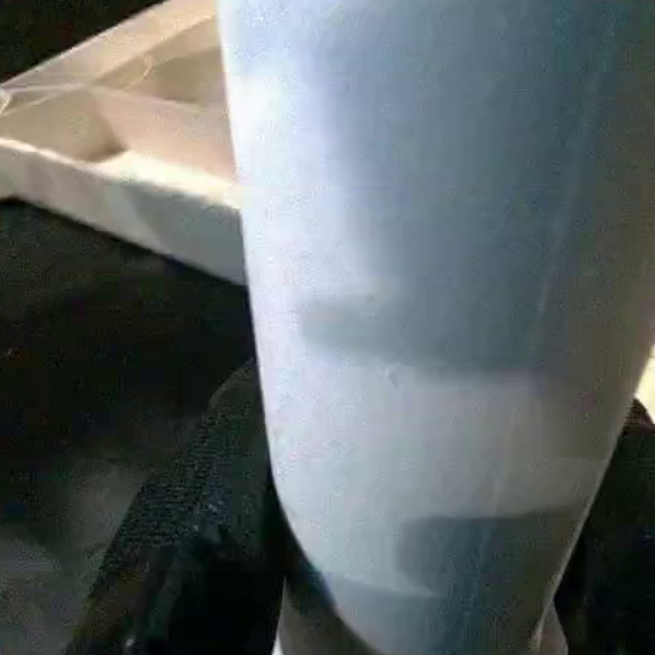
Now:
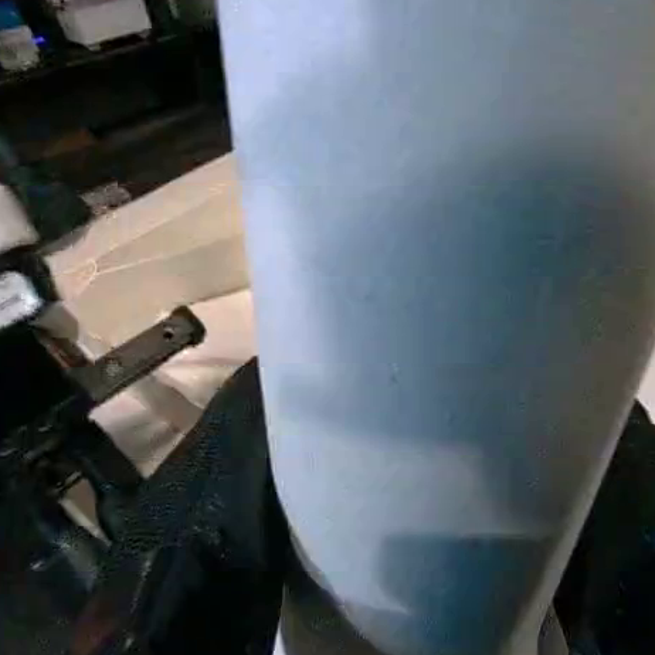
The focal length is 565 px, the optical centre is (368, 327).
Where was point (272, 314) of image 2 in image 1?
moved
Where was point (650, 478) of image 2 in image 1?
on the gripper
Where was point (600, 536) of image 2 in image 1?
on the gripper
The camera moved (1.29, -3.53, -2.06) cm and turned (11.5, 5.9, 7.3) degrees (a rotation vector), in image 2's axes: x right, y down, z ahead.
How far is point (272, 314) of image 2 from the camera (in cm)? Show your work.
In image 1: it moved, so can't triangulate
Depth by eye ≈ 6.0 cm
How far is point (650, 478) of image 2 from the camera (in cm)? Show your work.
In image 1: it moves with the camera, so can't triangulate
Depth by eye ≈ 6.8 cm
